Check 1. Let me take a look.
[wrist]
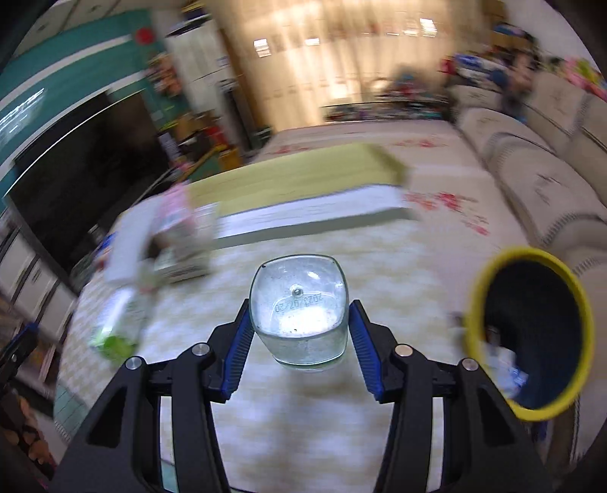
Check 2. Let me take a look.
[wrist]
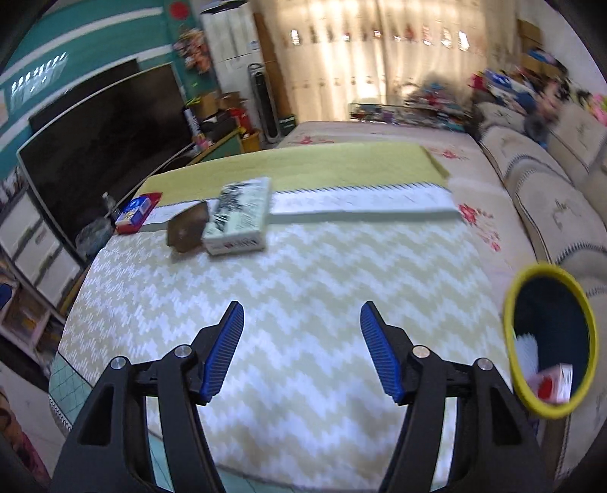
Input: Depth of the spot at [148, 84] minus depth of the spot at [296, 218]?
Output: Around 87.3 centimetres deeper.
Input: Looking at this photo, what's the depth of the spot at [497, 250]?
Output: It's 75.3 centimetres away.
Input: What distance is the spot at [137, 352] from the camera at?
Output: Maybe 19.2 centimetres.
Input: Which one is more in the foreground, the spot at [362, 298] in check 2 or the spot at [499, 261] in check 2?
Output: The spot at [362, 298] in check 2 is closer.
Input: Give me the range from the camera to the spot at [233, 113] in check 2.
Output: The depth is 191.2 centimetres.
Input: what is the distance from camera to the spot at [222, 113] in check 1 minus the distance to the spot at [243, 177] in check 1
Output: Roughly 165.9 centimetres farther from the camera.
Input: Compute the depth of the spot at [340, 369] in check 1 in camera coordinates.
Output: Roughly 16.3 centimetres.
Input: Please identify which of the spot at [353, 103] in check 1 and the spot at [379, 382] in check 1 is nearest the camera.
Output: the spot at [379, 382] in check 1
